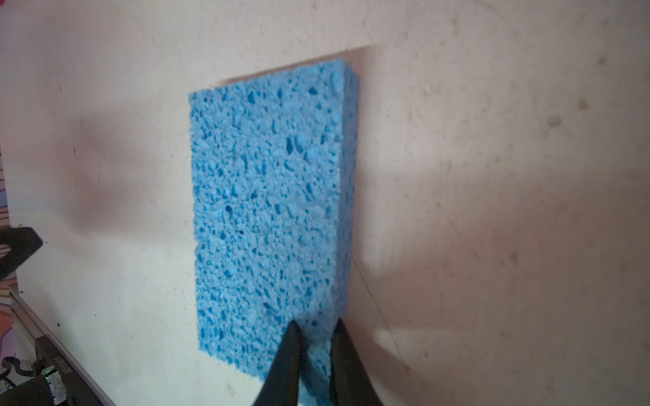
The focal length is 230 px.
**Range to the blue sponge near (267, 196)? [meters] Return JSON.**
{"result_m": 0.088}

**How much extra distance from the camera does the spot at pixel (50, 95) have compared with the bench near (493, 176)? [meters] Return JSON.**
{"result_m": 0.173}

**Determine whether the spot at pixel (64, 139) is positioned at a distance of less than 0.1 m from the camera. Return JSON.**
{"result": false}

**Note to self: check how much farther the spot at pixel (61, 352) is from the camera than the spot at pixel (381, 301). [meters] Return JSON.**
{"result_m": 0.212}

